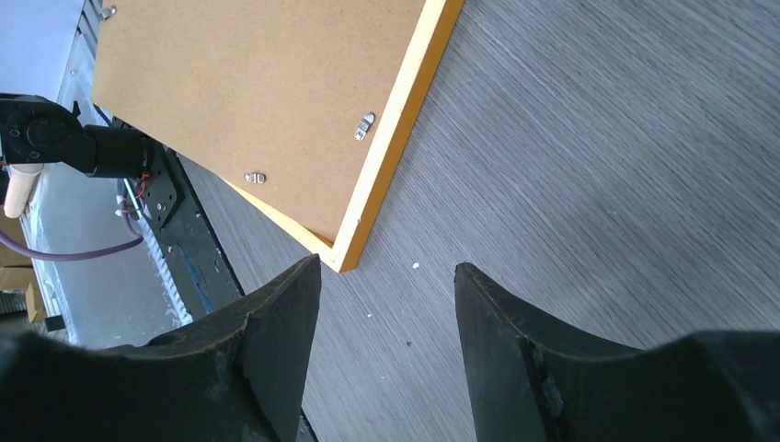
Side offset from my fingertips to the small metal clip seen at (x=369, y=117) in cm? Tell me briefly.
1.4 centimeters to the left, more or less.
